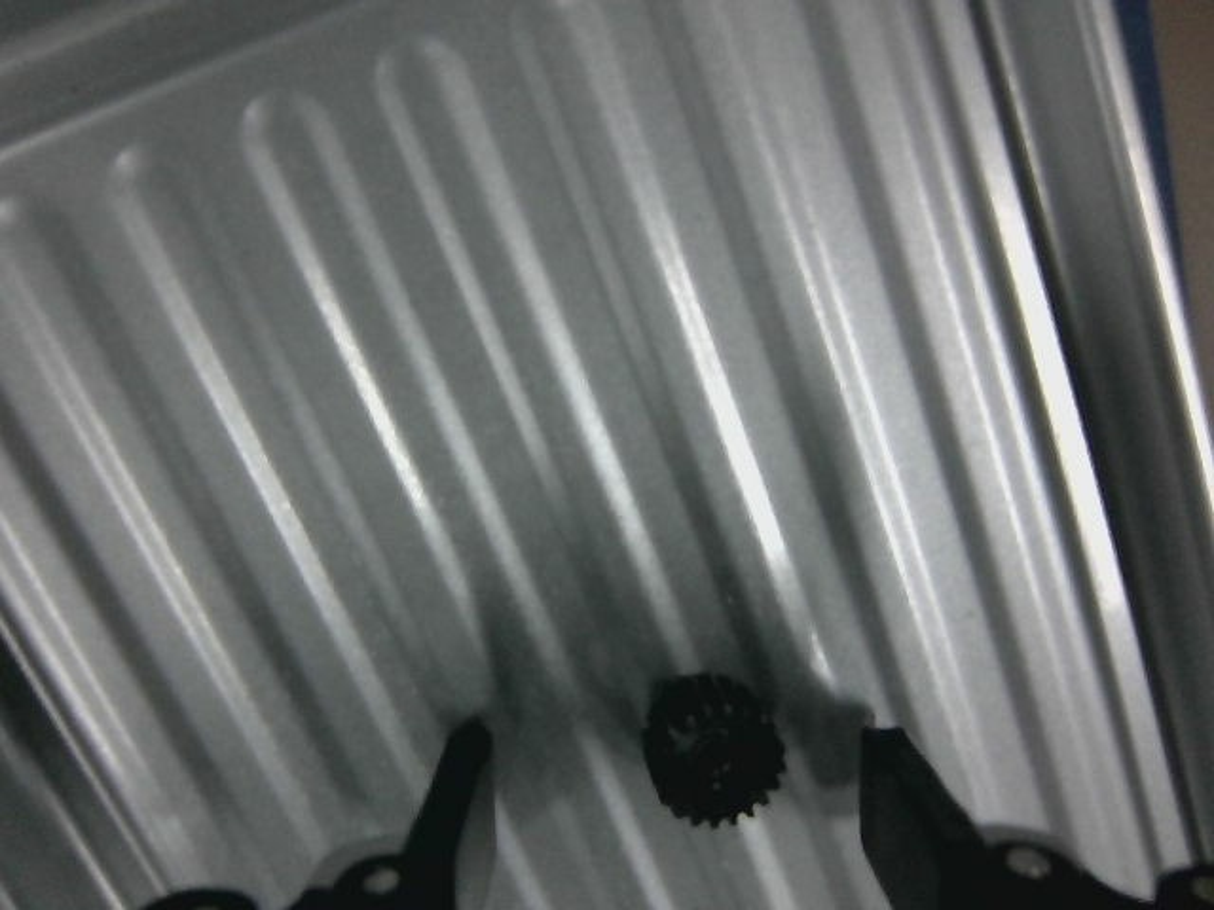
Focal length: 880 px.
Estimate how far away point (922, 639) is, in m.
0.154
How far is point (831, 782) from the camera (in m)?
0.143
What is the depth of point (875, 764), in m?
0.136
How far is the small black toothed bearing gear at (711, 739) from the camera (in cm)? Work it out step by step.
Actual size ≈ 2.4 cm
Edges: (698, 674), (727, 819)
Size in pixels = sqrt((727 - 698)^2 + (819 - 674)^2) = 148 px
Distance from the camera = focal length * actual size / size in pixels = 880 * 2.4 / 148 = 14.3 cm
